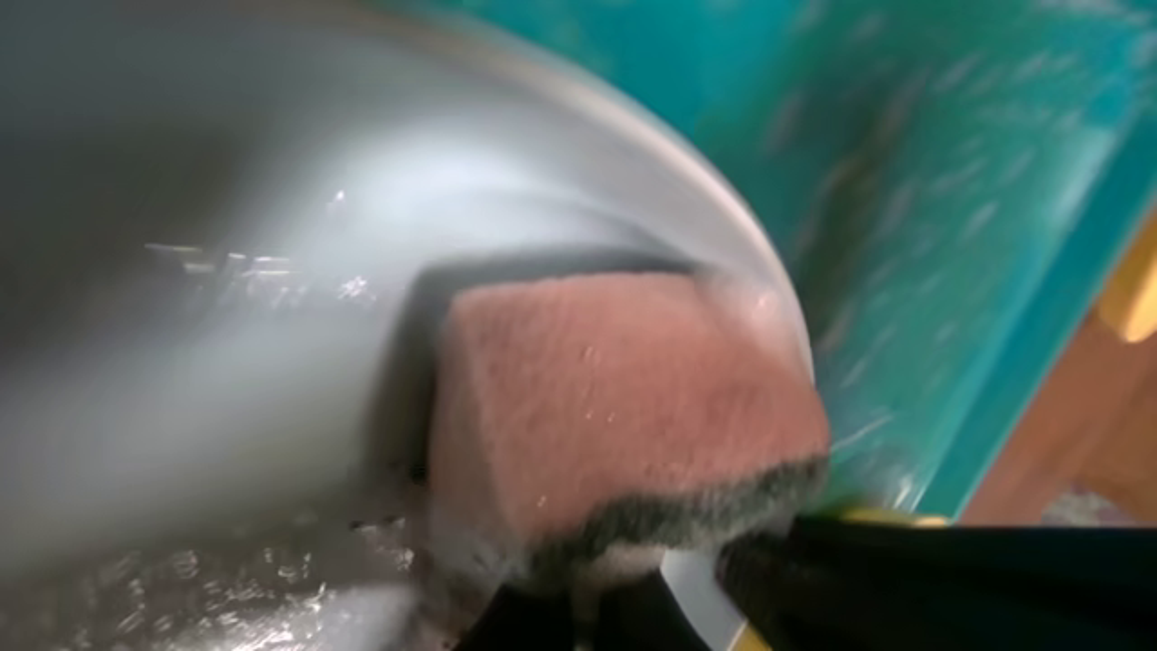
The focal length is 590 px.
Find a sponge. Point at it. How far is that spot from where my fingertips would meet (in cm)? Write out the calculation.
Where the fingertips would meet: pixel (575, 535), depth ~ 9.5 cm
Sponge: pixel (628, 433), depth ~ 7.4 cm
Ahead = object depth - fingertip depth = 7.4 - 9.5 = -2.1 cm
Right of the fingertips ~ 0.7 cm
Down from the fingertips ~ -2.0 cm
Total distance = sqrt(ahead**2 + right**2 + down**2) = sqrt((-2.1)**2 + 0.7**2 + (-2.0)**2) = 3.0 cm
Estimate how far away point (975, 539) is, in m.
0.098
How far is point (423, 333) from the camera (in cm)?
7.0
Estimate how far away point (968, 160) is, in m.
0.131
